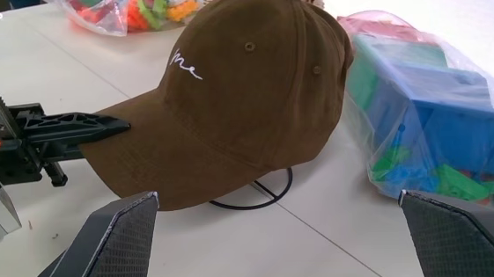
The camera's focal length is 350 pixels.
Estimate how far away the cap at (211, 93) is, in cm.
29.6
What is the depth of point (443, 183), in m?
0.36
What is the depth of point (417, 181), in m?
0.35
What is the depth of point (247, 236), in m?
0.34
